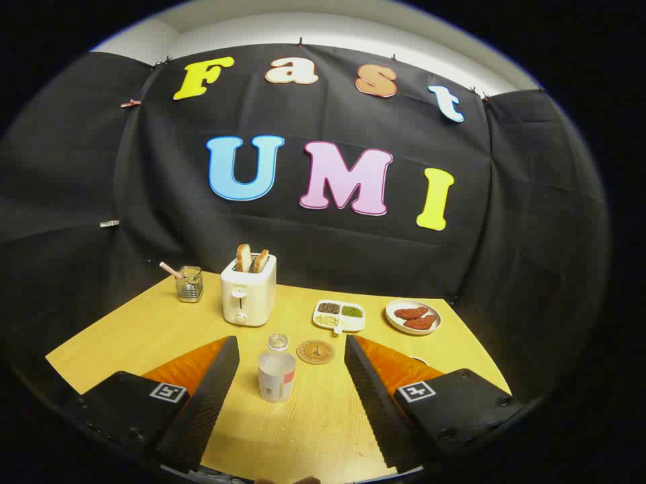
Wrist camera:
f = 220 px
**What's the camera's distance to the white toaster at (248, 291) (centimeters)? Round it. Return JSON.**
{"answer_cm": 48}

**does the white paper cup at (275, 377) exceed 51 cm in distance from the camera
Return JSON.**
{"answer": false}

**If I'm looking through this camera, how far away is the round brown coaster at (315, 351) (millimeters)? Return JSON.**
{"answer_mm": 457}

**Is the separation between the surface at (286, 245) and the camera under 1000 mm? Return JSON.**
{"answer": true}

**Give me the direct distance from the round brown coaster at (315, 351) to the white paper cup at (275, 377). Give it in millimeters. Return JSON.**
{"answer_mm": 222}

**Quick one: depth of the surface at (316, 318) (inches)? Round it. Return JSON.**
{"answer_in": 23}

